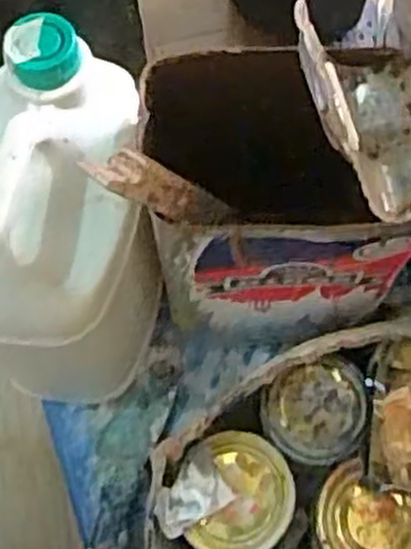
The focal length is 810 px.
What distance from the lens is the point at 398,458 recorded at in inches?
18.09

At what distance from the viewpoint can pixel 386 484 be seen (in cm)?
48.8

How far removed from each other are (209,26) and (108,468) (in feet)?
1.842

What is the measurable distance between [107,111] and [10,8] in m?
0.209

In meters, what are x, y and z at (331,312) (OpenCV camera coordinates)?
(0.085, 0.025, 0.549)

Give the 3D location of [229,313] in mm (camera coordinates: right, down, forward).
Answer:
(16, 24, 536)

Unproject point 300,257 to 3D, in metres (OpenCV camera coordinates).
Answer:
(0.052, -0.010, 0.440)

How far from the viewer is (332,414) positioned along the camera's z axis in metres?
0.524

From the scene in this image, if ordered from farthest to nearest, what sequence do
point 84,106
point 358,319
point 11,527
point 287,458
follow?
point 11,527 → point 358,319 → point 287,458 → point 84,106

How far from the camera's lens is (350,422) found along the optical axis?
52.1 centimetres

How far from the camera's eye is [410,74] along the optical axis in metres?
0.437

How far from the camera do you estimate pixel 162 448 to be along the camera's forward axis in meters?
0.582

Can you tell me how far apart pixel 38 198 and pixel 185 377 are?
0.661 ft

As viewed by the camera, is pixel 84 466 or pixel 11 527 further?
pixel 11 527

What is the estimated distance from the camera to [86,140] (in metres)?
0.467

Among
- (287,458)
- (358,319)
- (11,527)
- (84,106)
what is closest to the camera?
(84,106)

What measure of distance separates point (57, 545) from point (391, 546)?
331mm

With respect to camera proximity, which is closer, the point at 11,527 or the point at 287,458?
the point at 287,458

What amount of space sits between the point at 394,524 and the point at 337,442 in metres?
0.056

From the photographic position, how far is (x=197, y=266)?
1.467 feet

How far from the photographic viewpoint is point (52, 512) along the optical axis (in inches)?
28.97

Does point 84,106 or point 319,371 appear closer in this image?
point 84,106

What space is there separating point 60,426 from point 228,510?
154 millimetres
